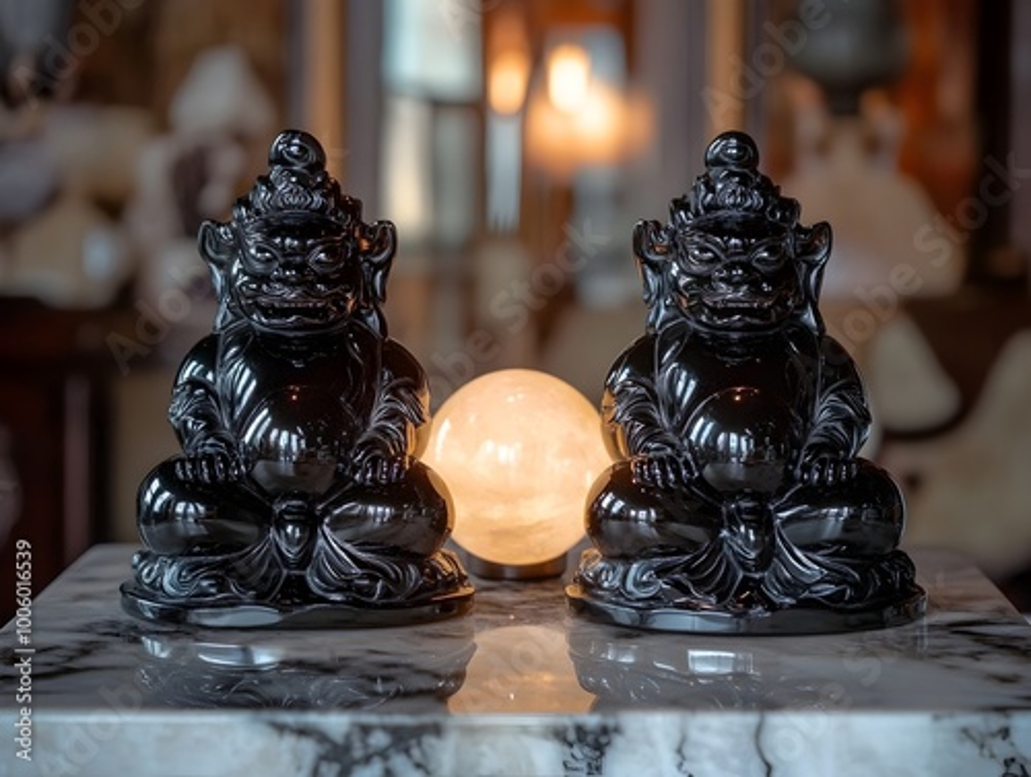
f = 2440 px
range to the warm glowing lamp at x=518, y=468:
105.3 centimeters
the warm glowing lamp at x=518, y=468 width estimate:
7.7 centimeters
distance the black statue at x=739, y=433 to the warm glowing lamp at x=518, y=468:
12.5 centimeters
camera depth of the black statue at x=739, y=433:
96.6 centimeters
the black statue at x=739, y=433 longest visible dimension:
20.0 centimeters
